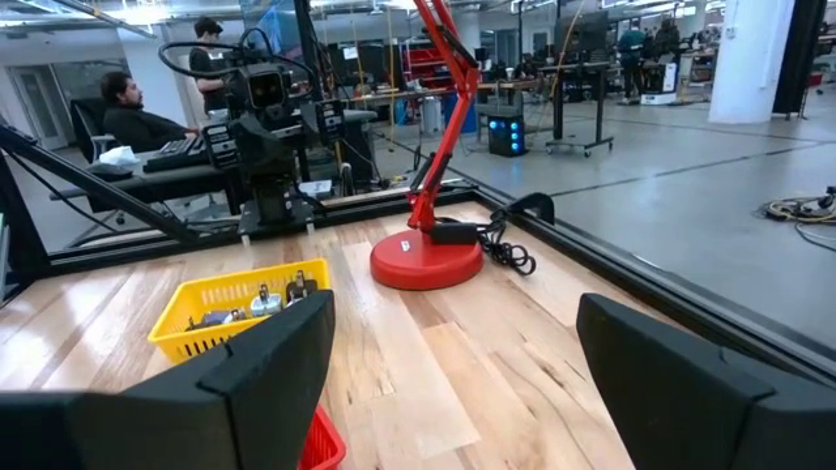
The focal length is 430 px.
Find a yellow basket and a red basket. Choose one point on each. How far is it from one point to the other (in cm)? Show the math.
Yellow basket: at (225, 293), depth ≈ 45.8 cm
Red basket: at (323, 452), depth ≈ 24.4 cm
Difference across the image ≈ 16.6 cm
Depth difference = 45.8 − 24.4 = 21.4 cm
Distance = √(difference across the image² + depth difference²) = √(16.6² + 21.4²) = 27.1 cm
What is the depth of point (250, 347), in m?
0.07
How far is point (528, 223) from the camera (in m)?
0.64
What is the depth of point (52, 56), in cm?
384.5
